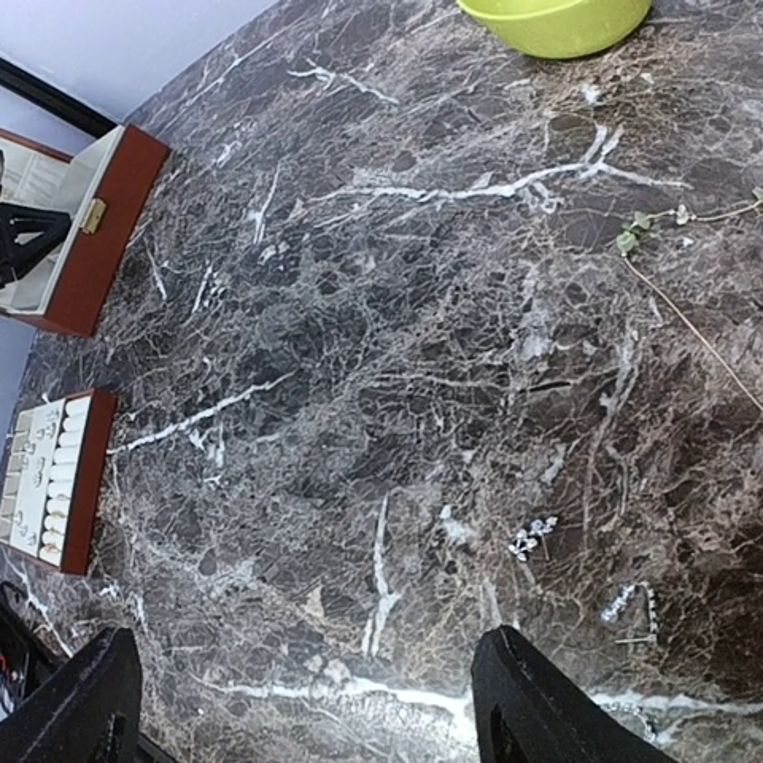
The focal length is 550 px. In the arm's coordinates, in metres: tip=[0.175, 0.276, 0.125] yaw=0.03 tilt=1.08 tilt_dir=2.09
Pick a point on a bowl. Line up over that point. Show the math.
Bowl: at (536, 27)
Going straight down, the gripper lands at: (523, 630)
Error right in the picture ≈ 0.078 m
Error up in the picture ≈ 0.240 m
Picture right, in the arm's axes = (cos(yaw), sin(yaw)) = (cos(0.03), sin(0.03)) = (1.000, 0.030)
Picture up, in the arm's axes = (-sin(yaw), cos(yaw)) = (-0.030, 1.000)
Move = error right · picture right + error up · picture up = 0.078 · (1.000, 0.030) + 0.240 · (-0.030, 1.000) = (0.071, 0.242) m
Target = tip + move = (0.175, 0.276) + (0.071, 0.242) = (0.246, 0.518) m
Distance to move = √(0.071² + 0.242²) = 0.252 m
Lined up already (within 0.02 m)? 0.252 ≥ 0.02, so no
